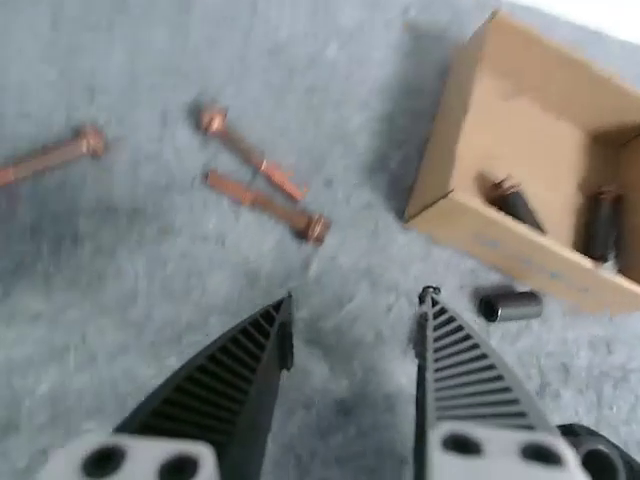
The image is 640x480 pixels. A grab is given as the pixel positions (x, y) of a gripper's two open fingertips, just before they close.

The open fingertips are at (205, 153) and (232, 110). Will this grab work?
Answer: Yes

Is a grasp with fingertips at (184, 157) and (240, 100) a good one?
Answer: Yes

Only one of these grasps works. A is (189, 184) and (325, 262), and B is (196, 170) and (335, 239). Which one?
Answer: B

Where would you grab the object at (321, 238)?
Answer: [[196, 171], [334, 241]]

